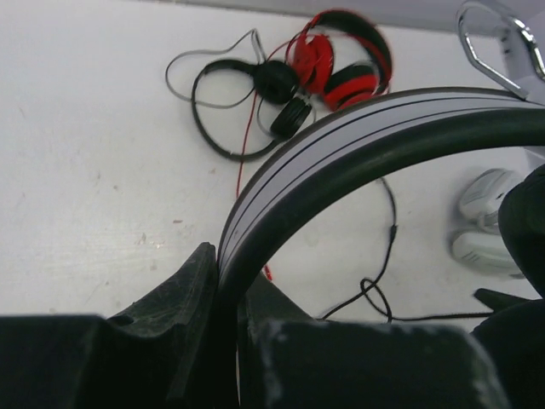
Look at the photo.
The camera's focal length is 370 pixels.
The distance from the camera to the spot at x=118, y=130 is 51 centimeters.
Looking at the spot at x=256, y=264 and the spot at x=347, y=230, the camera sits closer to the spot at x=256, y=264.
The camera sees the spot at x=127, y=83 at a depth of 53 centimeters.
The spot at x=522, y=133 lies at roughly 8 centimeters from the camera.
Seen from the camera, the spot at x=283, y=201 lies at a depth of 9 centimeters.
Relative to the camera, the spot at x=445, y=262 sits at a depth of 66 centimeters.
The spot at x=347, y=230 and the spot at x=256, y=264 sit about 54 centimeters from each other.
